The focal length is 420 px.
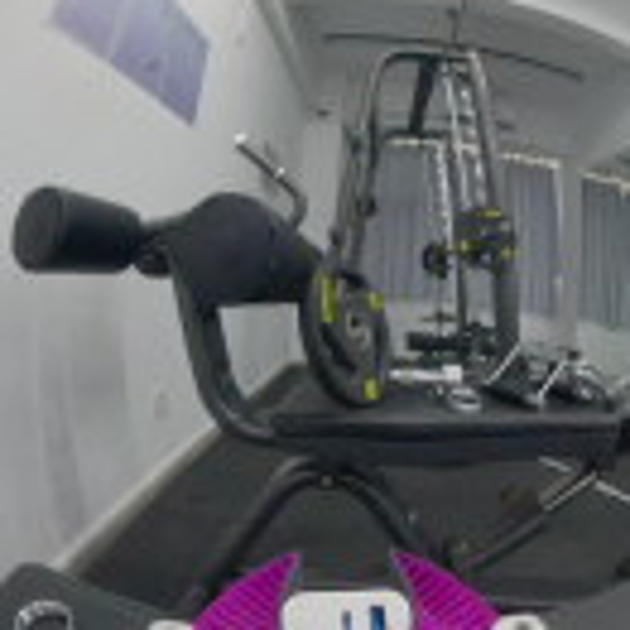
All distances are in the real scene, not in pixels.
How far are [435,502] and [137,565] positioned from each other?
3.720 ft

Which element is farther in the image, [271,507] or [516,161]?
[516,161]

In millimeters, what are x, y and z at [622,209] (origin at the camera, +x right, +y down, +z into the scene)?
(3621, -1507, 3971)

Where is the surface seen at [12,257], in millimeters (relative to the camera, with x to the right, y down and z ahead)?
(-678, -169, 752)

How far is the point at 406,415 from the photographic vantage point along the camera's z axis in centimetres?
64.3

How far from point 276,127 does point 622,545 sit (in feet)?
10.30

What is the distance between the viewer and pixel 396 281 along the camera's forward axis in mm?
4390

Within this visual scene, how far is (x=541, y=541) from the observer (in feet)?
3.79

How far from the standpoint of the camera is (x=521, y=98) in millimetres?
3609

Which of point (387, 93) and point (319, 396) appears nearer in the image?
point (319, 396)

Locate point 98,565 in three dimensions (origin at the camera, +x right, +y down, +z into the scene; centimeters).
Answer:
(-67.1, 69.7, 96.4)

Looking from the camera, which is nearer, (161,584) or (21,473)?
(21,473)

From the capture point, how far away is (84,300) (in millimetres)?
1047

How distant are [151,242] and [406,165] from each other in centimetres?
398.7

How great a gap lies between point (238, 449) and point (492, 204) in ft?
5.81

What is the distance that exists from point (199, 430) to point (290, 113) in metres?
2.60

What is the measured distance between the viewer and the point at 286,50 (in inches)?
103.80

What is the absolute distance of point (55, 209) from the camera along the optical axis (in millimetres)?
531

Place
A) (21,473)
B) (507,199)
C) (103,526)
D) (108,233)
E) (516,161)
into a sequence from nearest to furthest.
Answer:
(108,233), (21,473), (103,526), (507,199), (516,161)

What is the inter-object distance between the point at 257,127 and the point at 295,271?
215.9 cm

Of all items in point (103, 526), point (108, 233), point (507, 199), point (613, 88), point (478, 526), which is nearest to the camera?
point (108, 233)

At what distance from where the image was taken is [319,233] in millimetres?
3859

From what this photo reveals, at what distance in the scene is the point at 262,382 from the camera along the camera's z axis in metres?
3.13
